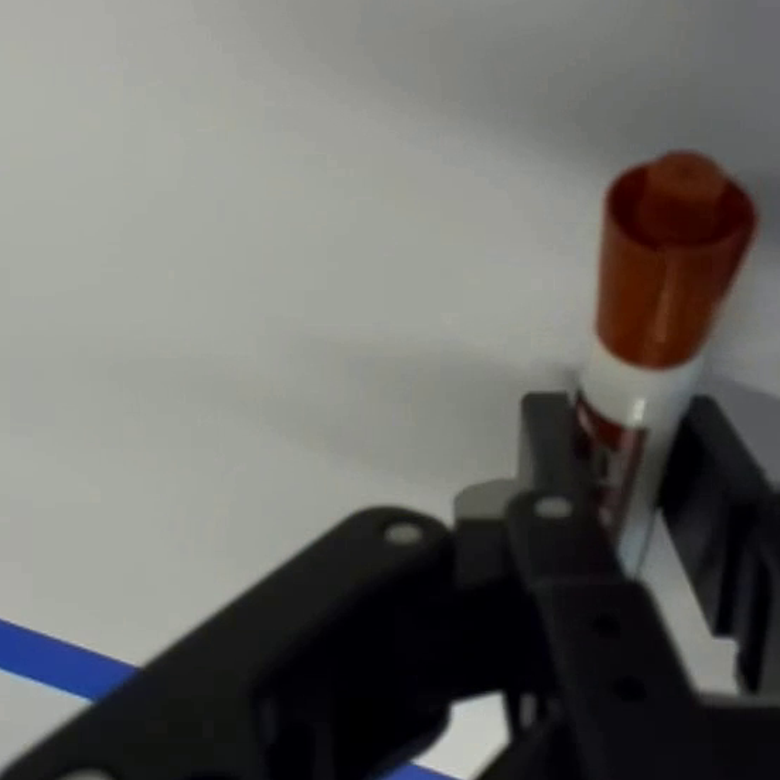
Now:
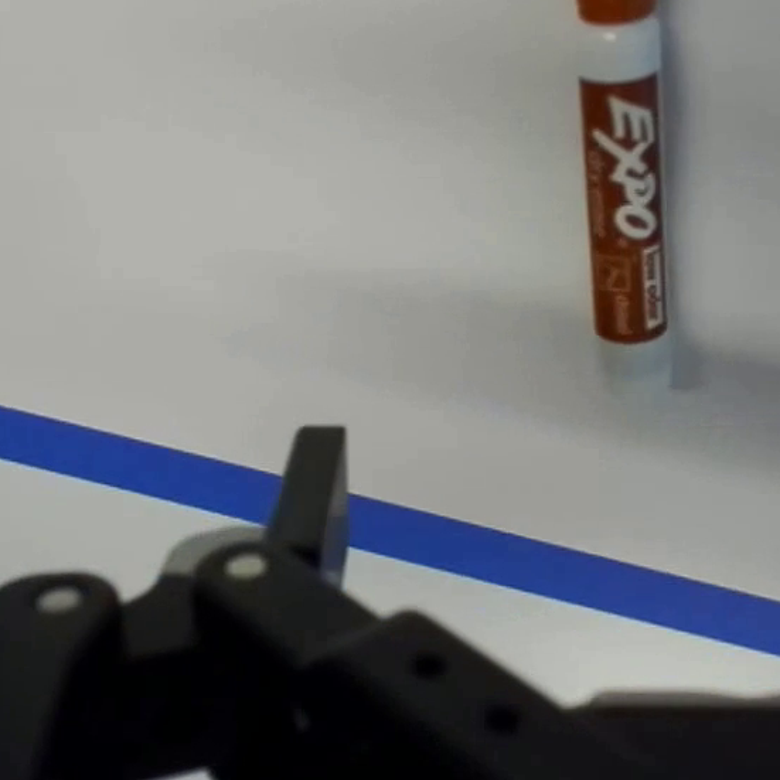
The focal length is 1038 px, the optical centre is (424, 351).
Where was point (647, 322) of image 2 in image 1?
hidden
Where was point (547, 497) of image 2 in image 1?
hidden
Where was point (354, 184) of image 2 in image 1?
[184, 387]
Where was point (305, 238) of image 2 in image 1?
[116, 428]
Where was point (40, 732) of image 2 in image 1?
on the gripper
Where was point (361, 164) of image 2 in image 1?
[195, 369]
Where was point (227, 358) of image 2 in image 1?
[9, 527]
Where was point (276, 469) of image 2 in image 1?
[61, 638]
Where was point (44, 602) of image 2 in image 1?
on the gripper
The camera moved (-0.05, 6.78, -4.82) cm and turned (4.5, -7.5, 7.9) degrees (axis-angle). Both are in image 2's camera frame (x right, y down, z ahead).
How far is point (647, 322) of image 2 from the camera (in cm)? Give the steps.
Same point in image 1: hidden, so can't triangulate
Depth ~ 25.2 cm
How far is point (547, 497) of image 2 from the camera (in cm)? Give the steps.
Same point in image 1: hidden, so can't triangulate
Depth ~ 30.1 cm
